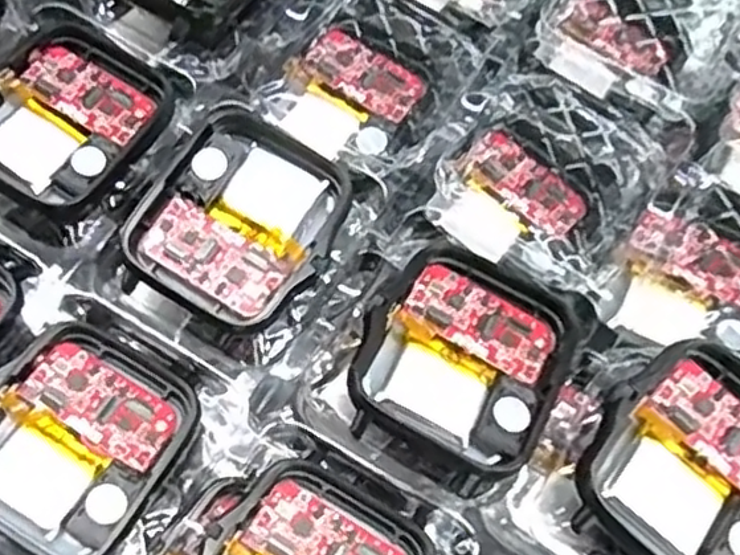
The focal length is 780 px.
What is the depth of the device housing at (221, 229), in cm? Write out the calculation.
Edges: (302, 144), (180, 303)
Real size ≈ 4.3 cm
Size in pixels = √((302 − 180)² + (303 − 144)²) = 200 px
Depth = focal length × real size ÷ size in pixels = 780 × 4.3 ÷ 200 = 16.8 cm
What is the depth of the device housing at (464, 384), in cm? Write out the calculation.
Edges: (507, 269), (406, 467)
Real size ≈ 4.5 cm
Size in pixels = √((507 − 406)² + (467 − 269)²) = 222 px
Depth = focal length × real size ÷ size in pixels = 780 × 4.5 ÷ 222 = 15.8 cm
